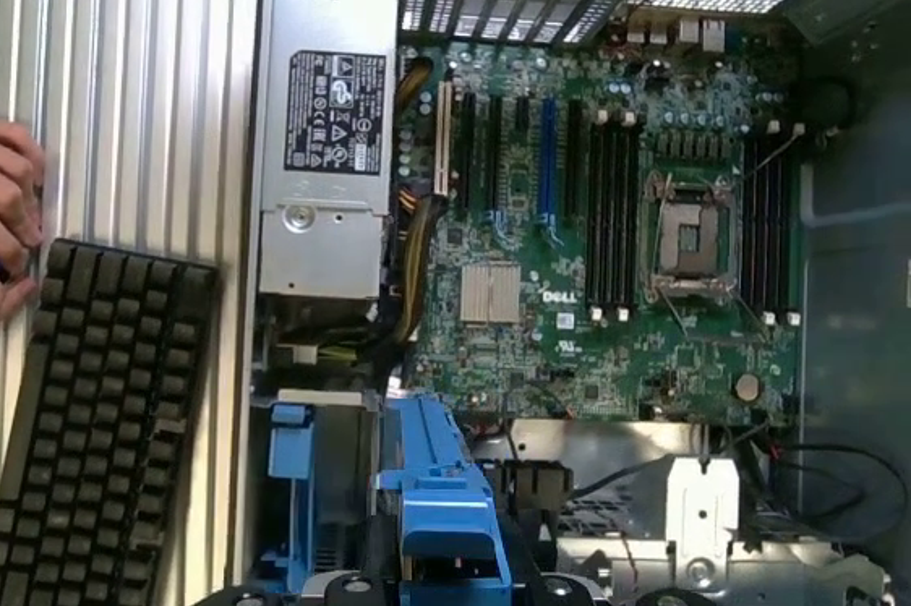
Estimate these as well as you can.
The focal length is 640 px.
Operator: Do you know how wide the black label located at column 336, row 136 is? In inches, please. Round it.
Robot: around 2 in
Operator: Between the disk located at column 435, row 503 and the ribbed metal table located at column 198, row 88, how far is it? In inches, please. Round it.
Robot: around 18 in
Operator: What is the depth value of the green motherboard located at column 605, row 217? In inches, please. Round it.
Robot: around 19 in
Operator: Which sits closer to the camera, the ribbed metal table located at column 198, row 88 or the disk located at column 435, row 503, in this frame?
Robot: the disk
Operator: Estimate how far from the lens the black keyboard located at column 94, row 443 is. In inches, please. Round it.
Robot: around 18 in
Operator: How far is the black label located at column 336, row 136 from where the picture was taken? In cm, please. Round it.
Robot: around 34 cm
